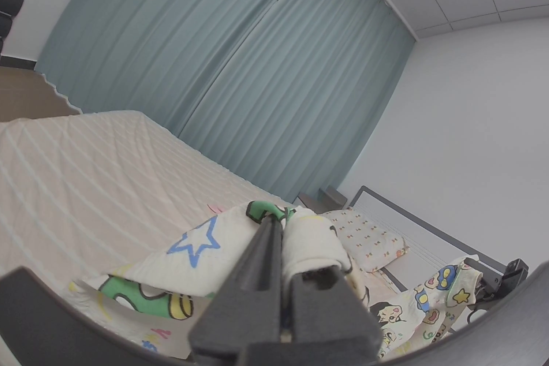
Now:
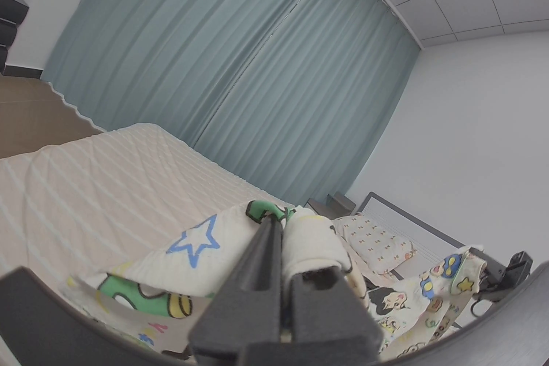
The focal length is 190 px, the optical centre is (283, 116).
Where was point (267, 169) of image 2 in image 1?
[254, 160]
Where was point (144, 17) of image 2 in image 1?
[132, 8]
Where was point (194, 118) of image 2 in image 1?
[180, 106]
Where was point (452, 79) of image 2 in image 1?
[447, 69]
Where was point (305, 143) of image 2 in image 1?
[293, 134]
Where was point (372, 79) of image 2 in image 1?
[364, 69]
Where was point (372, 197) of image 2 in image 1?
[364, 191]
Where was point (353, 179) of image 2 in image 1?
[345, 173]
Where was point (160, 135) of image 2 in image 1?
[142, 121]
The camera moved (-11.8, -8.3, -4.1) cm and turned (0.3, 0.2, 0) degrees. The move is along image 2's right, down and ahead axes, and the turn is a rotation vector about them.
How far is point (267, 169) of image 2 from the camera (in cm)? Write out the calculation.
Same point in image 1: (254, 160)
Lens distortion: small
Corrected for the turn = (254, 160) rotated by (-0.3, -0.2, 0) degrees = (253, 161)
Shift in x = 253 − 267 = -14 px
Pixels from centre = 253 − 283 = -30 px
Depth = (focal length × move right − pixels from centre × move ahead) / shift = (190 × (-11.8) − (-30) × (-4.1)) / (-14) = (-2242 − 123) / (-14) = -2365 / (-14) = 168.9 cm
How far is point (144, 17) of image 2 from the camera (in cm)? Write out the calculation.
Same point in image 1: (132, 8)
Lens distortion: too large to triangulate
Depth by eye ≈ 123.9 cm
